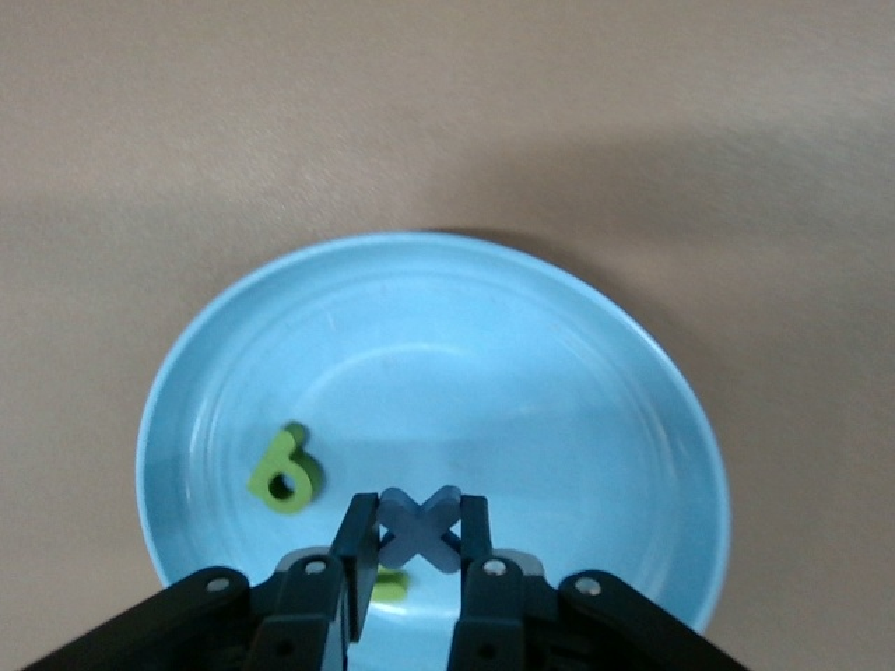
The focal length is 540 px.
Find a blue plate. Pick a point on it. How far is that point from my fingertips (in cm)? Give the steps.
Where the fingertips would meet: at (418, 546), depth ≈ 16.4 cm
Blue plate: at (439, 359), depth ≈ 18.8 cm
Ahead = object depth − fingertip depth = 18.8 − 16.4 = 2.4 cm
Right of the fingertips ≈ 0.6 cm
Down from the fingertips ≈ -5.6 cm
Total distance = √(ahead² + right² + down²) = √(2.4² + 0.6² + (-5.6)²) = 6.1 cm
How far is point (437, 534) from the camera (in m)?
0.146
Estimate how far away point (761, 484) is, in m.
0.194
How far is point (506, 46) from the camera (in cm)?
16.6
